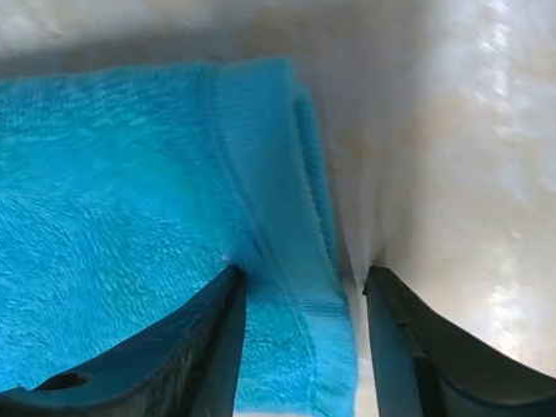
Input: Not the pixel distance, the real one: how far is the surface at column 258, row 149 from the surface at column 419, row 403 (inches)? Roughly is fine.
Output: Looks like 3 inches.
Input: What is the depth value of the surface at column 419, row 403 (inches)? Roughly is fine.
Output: The surface at column 419, row 403 sits about 3 inches away.
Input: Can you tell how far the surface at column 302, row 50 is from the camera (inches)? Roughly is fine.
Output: The camera is 5 inches from the surface at column 302, row 50.
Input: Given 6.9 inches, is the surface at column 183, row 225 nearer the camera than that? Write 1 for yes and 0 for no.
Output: 1
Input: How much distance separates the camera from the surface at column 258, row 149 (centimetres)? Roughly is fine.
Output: 12 centimetres from the camera.
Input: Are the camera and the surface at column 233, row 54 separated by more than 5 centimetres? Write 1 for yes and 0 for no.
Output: 1
